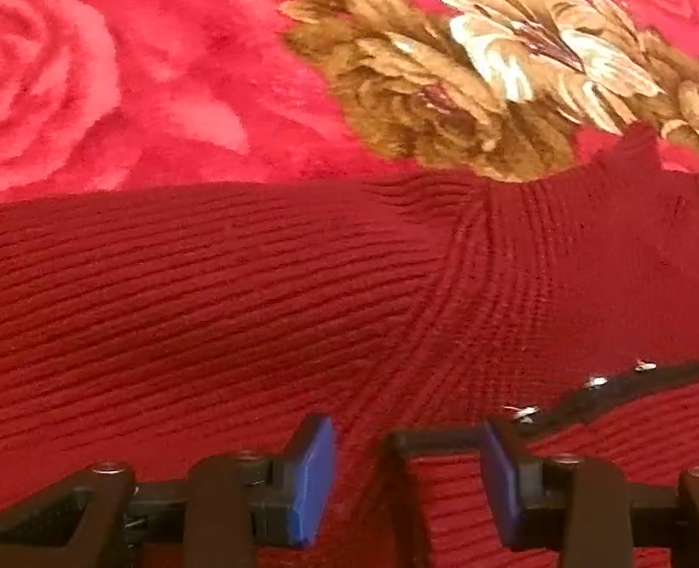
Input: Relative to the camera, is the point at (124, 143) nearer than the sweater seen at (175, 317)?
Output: Nope.
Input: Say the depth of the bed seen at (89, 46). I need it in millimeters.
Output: 263 millimeters.
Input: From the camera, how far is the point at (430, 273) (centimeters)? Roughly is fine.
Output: 23 centimeters.
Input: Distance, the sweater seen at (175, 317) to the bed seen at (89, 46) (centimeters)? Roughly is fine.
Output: 15 centimeters.
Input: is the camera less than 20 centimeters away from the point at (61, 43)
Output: Nope.
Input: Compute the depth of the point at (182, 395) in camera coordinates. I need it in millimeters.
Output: 192 millimeters.
